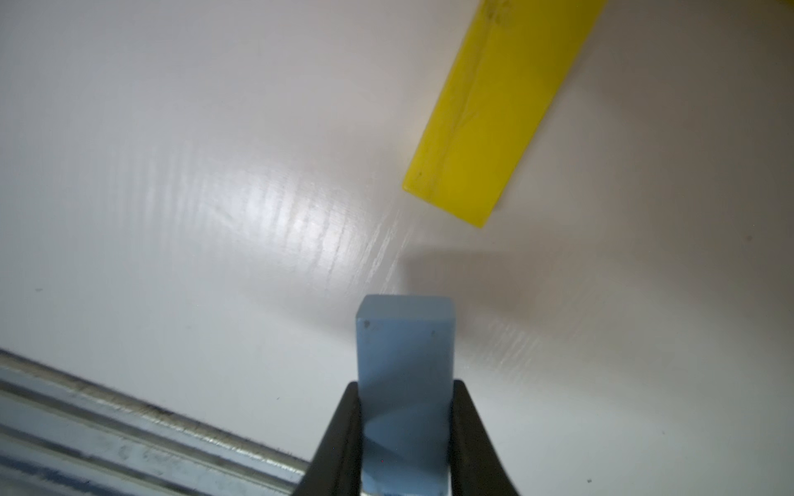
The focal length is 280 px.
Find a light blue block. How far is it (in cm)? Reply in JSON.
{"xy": [403, 326], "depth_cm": 7.7}
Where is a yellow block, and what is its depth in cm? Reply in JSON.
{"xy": [525, 36], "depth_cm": 7.5}
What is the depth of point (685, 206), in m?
0.099
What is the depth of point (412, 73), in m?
0.086
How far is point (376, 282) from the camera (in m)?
0.109
